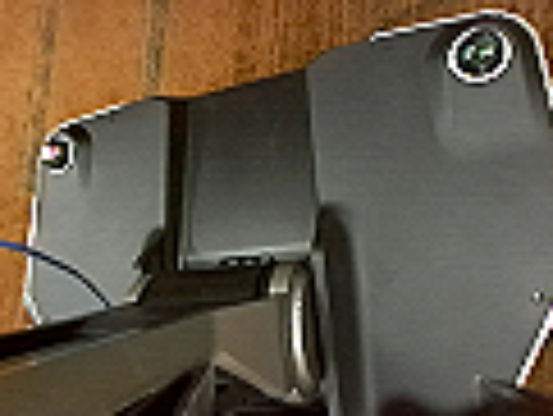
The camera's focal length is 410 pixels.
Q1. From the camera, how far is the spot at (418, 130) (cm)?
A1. 40.8 cm

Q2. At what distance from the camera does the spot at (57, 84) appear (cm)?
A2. 97.4 cm

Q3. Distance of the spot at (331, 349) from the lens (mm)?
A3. 358 mm

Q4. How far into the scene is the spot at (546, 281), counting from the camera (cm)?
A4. 34.8 cm

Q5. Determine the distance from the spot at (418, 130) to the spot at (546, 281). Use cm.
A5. 17.6 cm

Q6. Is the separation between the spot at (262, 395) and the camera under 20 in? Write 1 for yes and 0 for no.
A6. 1

